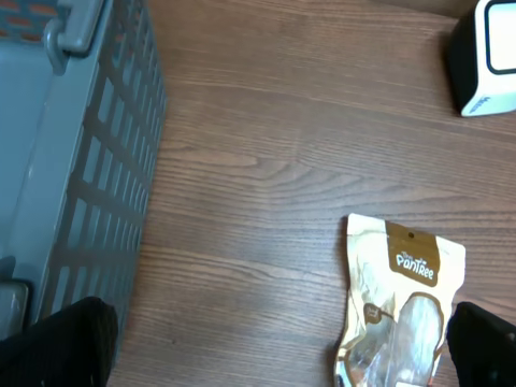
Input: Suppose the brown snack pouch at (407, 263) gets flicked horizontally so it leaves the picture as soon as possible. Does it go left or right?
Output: Right.
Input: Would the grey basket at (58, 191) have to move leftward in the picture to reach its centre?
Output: No.
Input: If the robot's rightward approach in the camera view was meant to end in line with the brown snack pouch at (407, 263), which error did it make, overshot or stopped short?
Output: Stopped short.
